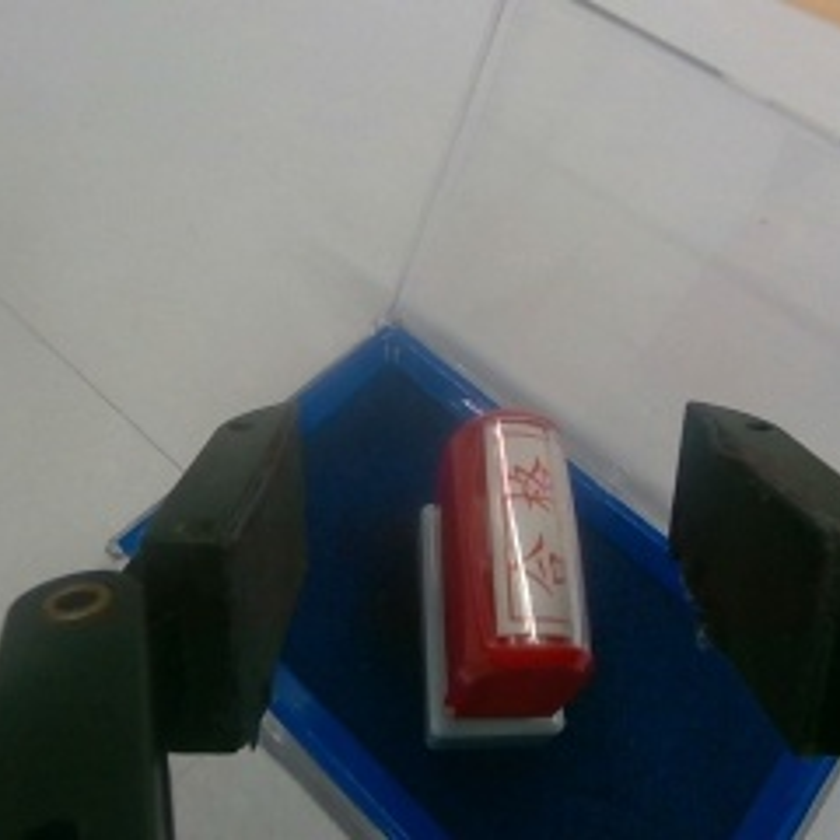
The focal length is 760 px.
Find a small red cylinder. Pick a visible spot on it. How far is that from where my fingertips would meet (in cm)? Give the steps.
Where the fingertips would meet: pixel (482, 463), depth: about 11.2 cm
Small red cylinder: pixel (519, 656), depth: about 11.9 cm
Ahead = object depth - fingertip depth = 11.9 - 11.2 = 0.7 cm
Right of the fingertips: about 0.6 cm
Down from the fingertips: about 3.1 cm
Straight-line distance = sqrt(ahead^2 + right^2 + down^2) = sqrt(0.7^2 + 0.6^2 + 3.1^2) = 3.2 cm
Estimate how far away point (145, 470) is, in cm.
18.5
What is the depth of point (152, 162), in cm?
24.1
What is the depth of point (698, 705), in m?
0.149
